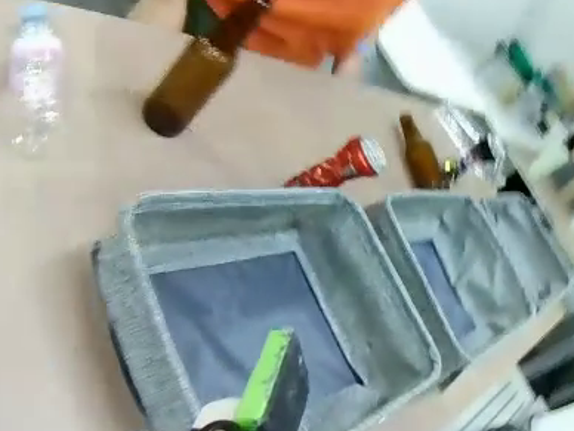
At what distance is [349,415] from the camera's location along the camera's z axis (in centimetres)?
49.4

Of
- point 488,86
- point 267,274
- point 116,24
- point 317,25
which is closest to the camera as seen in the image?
point 267,274

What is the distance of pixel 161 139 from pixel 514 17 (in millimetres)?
2969

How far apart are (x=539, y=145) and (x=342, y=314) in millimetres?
2142

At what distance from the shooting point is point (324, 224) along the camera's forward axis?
585 millimetres

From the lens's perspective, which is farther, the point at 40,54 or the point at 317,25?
the point at 317,25

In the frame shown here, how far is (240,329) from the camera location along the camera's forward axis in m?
0.48

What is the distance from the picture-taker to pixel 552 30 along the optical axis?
3.02 meters

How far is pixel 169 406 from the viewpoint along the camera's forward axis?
1.093 feet

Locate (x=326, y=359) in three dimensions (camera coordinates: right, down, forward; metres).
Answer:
(0.038, 0.146, 0.533)

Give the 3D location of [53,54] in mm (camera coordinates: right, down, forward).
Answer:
(-218, -144, 449)

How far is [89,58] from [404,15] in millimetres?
1327

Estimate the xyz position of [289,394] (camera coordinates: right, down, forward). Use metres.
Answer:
(0.000, 0.042, 0.123)

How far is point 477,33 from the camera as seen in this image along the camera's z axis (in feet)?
9.12

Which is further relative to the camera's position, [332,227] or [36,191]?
[332,227]

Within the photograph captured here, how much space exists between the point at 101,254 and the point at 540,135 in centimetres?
261.4

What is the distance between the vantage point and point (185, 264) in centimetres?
47.7

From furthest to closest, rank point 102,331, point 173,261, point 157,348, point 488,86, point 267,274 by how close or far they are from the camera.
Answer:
1. point 488,86
2. point 267,274
3. point 173,261
4. point 102,331
5. point 157,348

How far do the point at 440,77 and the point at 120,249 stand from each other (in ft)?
4.34

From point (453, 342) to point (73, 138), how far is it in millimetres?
441

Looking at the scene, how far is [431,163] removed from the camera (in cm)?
92.3

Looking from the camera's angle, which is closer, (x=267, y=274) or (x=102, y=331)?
(x=102, y=331)

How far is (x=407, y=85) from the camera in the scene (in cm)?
127.4
